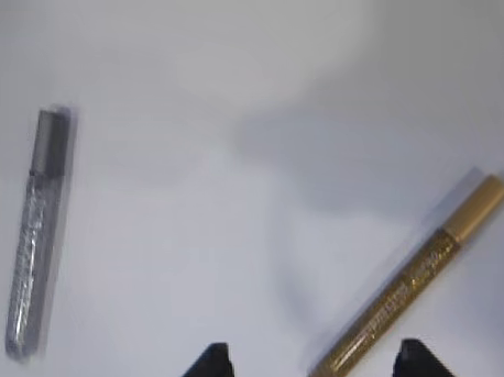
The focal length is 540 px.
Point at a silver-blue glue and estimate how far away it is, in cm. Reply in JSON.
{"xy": [34, 233], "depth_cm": 27.9}
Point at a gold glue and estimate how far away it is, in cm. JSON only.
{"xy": [411, 285], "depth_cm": 24.8}
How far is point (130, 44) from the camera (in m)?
0.27
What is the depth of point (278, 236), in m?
0.27
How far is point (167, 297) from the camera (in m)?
0.28
